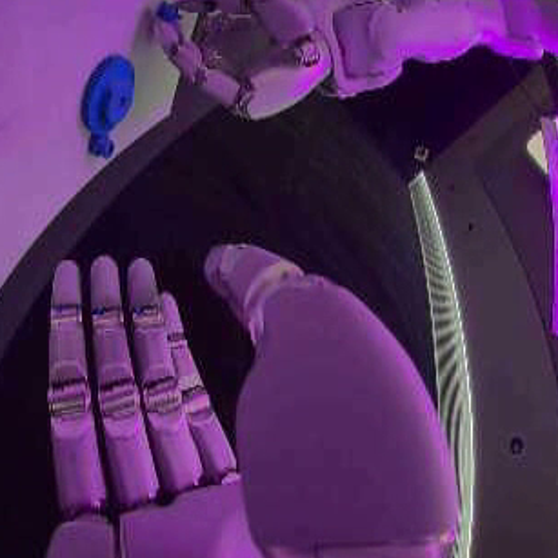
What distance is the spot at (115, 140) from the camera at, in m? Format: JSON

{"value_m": 0.23}

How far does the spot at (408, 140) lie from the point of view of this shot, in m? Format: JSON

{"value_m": 2.66}

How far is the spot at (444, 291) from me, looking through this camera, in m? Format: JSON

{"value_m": 2.18}

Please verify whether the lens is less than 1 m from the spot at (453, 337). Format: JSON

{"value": false}

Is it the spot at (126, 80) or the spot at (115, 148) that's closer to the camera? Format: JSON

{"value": "spot at (126, 80)"}

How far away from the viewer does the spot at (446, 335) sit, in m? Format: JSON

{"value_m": 1.99}

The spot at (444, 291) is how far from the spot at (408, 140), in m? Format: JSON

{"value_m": 1.49}

